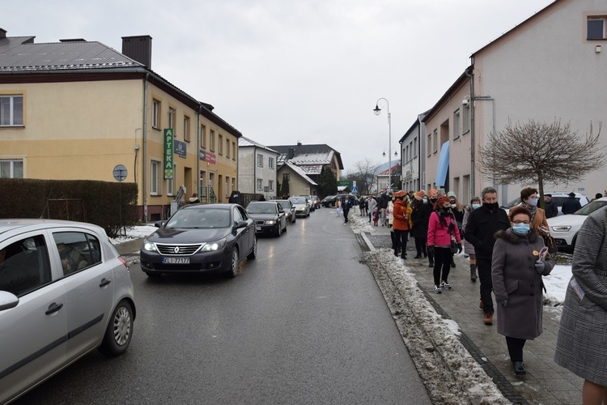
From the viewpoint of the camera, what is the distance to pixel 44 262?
12.5 ft

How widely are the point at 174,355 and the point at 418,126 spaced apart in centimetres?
3808

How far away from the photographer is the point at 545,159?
11.9 metres

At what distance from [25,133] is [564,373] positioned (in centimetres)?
2585

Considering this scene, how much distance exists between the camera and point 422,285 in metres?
8.70

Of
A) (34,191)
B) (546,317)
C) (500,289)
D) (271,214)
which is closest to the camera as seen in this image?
(500,289)

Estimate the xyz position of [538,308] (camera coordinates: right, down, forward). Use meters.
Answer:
(2.21, 0.99, 4.44)

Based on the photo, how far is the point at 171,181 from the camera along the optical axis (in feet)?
88.5

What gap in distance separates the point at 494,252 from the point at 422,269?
20.2 feet

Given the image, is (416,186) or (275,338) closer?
(275,338)

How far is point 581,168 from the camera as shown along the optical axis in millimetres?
12523

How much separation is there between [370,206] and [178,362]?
76.8 feet

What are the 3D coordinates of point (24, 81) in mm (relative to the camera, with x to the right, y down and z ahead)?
(-13955, -6056, 23672)

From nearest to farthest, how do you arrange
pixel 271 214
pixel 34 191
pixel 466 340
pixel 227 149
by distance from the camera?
pixel 466 340, pixel 34 191, pixel 271 214, pixel 227 149

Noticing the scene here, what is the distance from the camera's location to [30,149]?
2378 cm

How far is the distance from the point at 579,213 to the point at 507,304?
10637 mm

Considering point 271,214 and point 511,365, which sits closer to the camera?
point 511,365

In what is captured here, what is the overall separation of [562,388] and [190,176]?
28791mm

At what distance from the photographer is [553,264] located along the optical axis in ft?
15.0

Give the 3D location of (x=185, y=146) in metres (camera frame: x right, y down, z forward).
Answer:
(-7.20, -3.44, 28.91)

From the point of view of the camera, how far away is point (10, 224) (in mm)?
3830

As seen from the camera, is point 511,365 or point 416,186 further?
point 416,186

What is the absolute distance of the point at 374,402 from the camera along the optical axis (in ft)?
12.5
